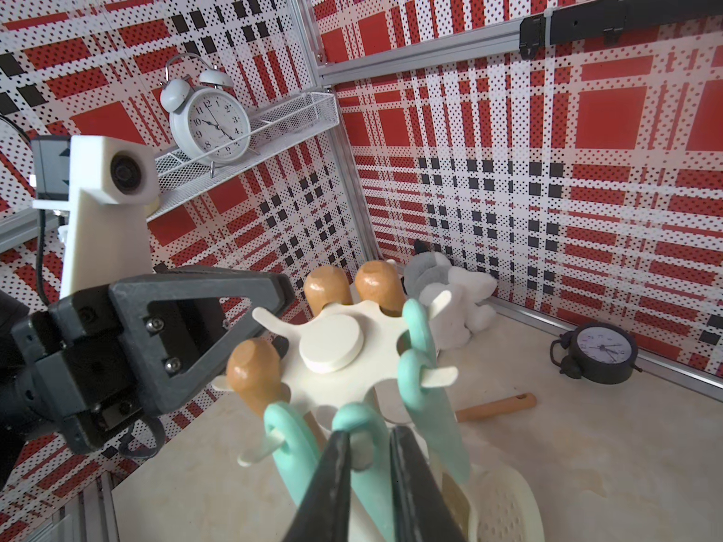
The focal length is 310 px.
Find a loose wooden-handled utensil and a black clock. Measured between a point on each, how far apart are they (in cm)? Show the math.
Loose wooden-handled utensil: pixel (496, 406), depth ≈ 49.5 cm
Black clock: pixel (600, 345), depth ≈ 50.1 cm
Gap across the image ≈ 19.0 cm
Depth gap = 50.1 − 49.5 = 0.6 cm
Total distance = √(gap across the image² + depth gap²) = √(19.0² + 0.6²) = 19.0 cm
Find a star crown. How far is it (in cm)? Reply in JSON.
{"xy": [332, 342], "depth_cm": 13.4}
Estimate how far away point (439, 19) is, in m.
0.464
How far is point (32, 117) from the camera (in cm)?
42.4
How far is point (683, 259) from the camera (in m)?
0.432
